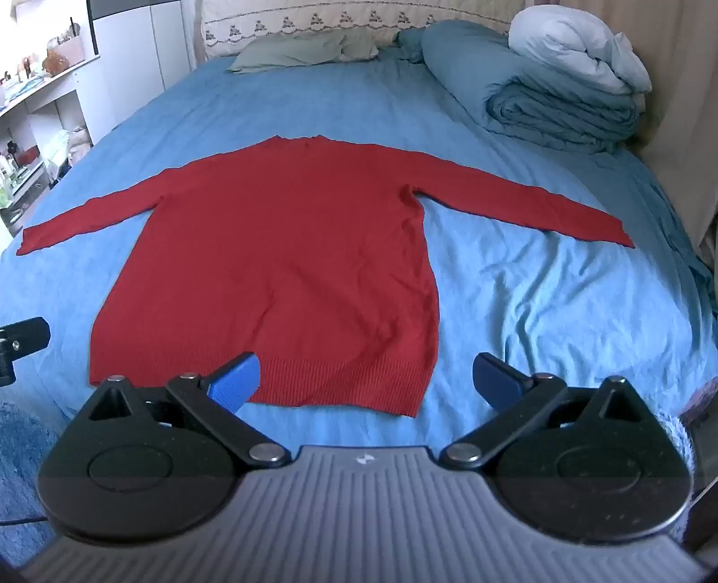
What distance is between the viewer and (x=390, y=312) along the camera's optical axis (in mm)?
357

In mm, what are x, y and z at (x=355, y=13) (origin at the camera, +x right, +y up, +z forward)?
(-50, 1423, 1277)

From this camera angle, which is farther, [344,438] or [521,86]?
[521,86]

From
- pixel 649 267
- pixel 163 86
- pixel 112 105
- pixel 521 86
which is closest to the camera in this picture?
pixel 649 267

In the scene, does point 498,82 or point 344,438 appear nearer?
point 344,438

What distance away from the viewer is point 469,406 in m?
0.285

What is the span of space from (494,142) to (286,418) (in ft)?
2.268

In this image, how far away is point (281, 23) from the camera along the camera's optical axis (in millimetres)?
1289

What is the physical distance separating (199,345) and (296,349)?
10.3cm

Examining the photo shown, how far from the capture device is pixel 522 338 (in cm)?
33.9

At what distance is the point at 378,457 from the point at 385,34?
1.880m

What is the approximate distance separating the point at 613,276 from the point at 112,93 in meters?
1.744

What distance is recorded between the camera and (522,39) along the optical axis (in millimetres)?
590

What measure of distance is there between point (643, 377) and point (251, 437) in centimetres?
44.8

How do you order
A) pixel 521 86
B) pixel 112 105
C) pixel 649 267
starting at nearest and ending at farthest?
pixel 649 267 < pixel 521 86 < pixel 112 105

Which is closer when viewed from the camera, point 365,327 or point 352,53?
point 365,327

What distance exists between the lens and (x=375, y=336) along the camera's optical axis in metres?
0.334

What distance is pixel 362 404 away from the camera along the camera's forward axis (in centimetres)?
28.1

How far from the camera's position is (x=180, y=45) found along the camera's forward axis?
135.0cm

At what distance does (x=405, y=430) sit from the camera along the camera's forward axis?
269 millimetres

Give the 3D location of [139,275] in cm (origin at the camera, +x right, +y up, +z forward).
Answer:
(-29.9, 1.8, 36.8)

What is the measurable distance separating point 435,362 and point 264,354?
166mm

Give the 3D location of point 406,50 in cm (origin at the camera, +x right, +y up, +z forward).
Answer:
(20.0, 114.3, 128.3)
